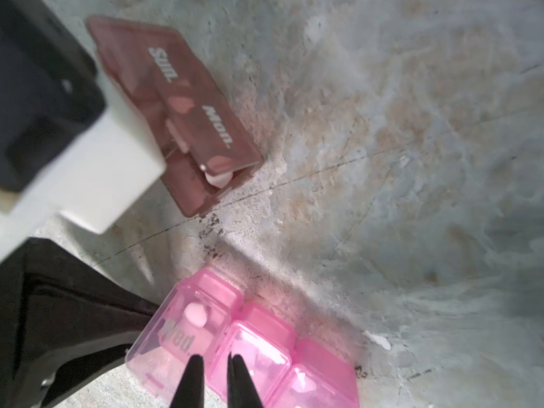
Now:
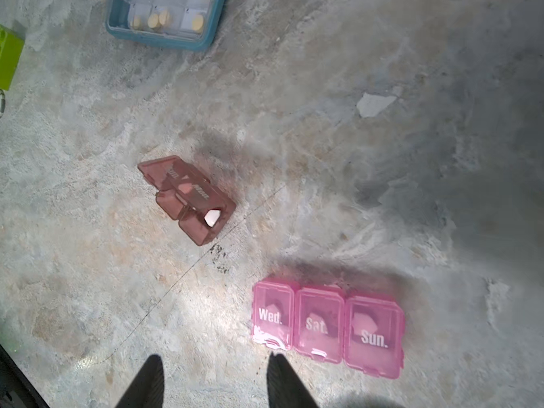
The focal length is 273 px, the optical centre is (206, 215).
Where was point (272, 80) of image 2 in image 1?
out of view
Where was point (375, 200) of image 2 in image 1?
[521, 241]
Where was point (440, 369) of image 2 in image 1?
out of view
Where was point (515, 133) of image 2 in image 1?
out of view
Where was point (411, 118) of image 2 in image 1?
out of view
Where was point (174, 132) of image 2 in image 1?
out of view
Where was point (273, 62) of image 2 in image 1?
out of view
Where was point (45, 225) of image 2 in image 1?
out of view
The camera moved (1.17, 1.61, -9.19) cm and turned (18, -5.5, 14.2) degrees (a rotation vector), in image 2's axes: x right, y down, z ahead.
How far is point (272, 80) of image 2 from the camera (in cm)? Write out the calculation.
Match in image 1: out of view, so can't triangulate
Estimated depth: about 19.8 cm
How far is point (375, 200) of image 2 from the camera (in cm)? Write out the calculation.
Match in image 1: (521, 241)
Lens distortion: small
Corrected for the turn = (521, 241) rotated by (-18, 5.5, -14.2) degrees = (611, 243)
Shift in x = 611 - 375 = 236 px
Pixels from centre = 611 - 206 = 405 px
Depth = (focal length * move right - pixels from centre * move ahead) / shift = (273 * 1.17 - 405 * (-9.19)) / 236 = (319.41 - (-3721.95)) / 236 = 4041.36 / 236 = 17.1 cm
